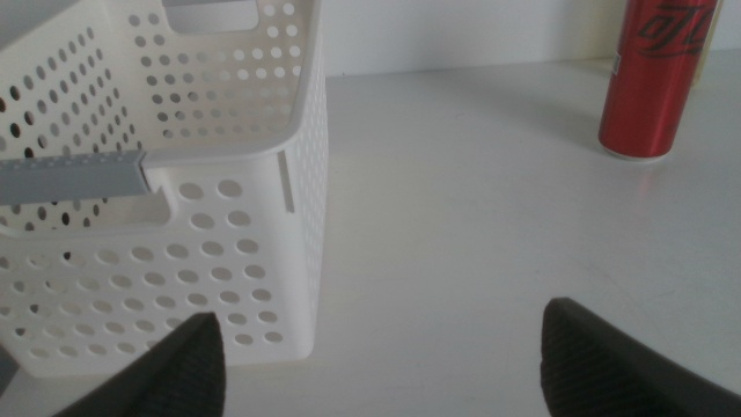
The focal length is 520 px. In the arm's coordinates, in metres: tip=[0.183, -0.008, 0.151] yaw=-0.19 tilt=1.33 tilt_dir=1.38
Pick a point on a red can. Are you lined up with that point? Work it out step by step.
Red can: at (667, 23)
Going straight down, the gripper lands: below the picture
Offset right in the picture ≈ 0.195 m
Offset up in the picture ≈ 0.276 m
Picture right, in the arm's axes = (cos(yaw), sin(yaw)) = (cos(-0.19), sin(-0.19)) = (0.982, -0.189)
Picture up, in the arm's axes = (-sin(yaw), cos(yaw)) = (0.189, 0.982)
Move = offset right × picture right + offset up × picture up = 0.195 × (0.982, -0.189) + 0.276 × (0.189, 0.982) = (0.244, 0.234) m
Goal = tip + move = (0.183, -0.008) + (0.244, 0.234) = (0.427, 0.226) m
Length of the move = √(0.244² + 0.234²) = 0.338 m
Lined up (within 0.02 m)? 0.338 ≥ 0.02, so no
